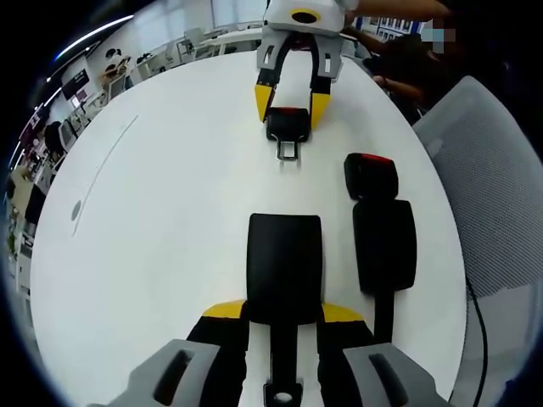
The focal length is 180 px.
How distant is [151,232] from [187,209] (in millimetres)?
47

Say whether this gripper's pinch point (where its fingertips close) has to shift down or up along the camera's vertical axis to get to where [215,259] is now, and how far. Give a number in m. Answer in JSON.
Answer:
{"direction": "up", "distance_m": 0.023}

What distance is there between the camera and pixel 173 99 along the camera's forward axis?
0.269 m

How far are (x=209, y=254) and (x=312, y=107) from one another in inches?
7.63

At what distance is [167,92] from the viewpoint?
29.5 centimetres

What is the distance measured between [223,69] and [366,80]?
36.9 centimetres

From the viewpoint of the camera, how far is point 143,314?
114 millimetres

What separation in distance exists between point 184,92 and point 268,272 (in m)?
0.400

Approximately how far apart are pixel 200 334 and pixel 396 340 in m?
0.159

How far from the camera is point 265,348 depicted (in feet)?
0.364

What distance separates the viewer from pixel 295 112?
7.41 inches

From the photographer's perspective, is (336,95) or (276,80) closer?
(276,80)

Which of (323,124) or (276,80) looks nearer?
(276,80)

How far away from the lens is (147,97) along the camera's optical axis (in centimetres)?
30.6

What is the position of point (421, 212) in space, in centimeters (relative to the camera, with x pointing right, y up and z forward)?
(16.3, 0.5, 16.2)

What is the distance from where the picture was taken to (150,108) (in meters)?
0.265

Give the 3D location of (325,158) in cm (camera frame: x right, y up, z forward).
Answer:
(5.0, 6.4, 18.8)

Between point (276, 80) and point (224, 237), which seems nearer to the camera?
point (224, 237)

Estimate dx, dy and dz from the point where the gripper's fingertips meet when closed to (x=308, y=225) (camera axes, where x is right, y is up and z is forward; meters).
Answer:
(0.015, 0.052, 0.005)

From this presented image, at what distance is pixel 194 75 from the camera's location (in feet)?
1.091

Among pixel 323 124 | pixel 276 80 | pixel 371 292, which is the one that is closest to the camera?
pixel 371 292

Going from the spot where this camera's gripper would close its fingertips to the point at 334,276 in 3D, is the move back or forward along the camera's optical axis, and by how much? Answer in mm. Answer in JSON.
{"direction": "forward", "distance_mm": 20}

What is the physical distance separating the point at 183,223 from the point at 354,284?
0.530 ft

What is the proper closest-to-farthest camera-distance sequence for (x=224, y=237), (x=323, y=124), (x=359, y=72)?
(x=224, y=237)
(x=323, y=124)
(x=359, y=72)

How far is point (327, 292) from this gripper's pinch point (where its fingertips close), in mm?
37

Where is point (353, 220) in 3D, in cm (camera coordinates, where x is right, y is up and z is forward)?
(6.3, -0.3, 14.8)

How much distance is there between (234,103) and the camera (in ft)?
0.792
